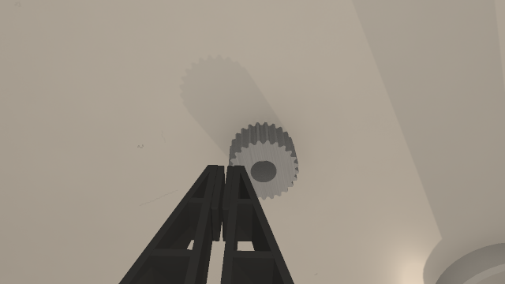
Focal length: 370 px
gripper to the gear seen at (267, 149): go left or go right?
Right.

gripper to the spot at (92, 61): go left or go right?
Left.

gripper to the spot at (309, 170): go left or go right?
Right.

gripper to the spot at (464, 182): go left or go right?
Right.

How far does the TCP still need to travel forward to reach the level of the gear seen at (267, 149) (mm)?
58 mm.

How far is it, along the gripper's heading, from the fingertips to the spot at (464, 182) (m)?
0.084 m.

